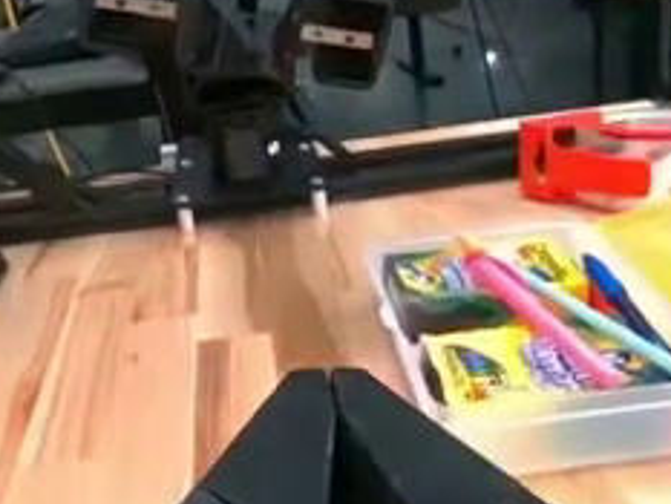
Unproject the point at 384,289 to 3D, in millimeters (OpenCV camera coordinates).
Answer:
(27, 21, 541)

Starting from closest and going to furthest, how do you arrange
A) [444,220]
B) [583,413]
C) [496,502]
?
[496,502] < [583,413] < [444,220]

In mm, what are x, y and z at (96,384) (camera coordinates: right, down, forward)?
(-133, 73, 505)

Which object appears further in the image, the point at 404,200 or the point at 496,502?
the point at 404,200

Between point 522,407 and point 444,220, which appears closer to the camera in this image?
point 522,407

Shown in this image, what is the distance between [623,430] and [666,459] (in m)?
0.02

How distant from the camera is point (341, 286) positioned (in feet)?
1.98

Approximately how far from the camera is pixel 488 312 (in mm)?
500

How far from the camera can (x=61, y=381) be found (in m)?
0.51

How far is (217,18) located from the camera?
1.764ft

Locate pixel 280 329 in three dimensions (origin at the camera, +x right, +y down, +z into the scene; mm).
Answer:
(-34, 46, 552)

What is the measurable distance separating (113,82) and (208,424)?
0.70 metres

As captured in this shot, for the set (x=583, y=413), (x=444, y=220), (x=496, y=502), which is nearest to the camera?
(x=496, y=502)

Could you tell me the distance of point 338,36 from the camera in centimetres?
58.4

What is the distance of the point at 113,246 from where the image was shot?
2.337ft

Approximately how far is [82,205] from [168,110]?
0.398 ft

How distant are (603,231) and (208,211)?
307mm

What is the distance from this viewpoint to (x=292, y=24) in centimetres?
54.5

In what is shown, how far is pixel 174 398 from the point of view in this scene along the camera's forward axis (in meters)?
0.48

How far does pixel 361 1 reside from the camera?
58.1 centimetres

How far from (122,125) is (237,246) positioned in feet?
1.53

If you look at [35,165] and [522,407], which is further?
[35,165]

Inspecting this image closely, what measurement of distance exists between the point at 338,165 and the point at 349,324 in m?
0.27
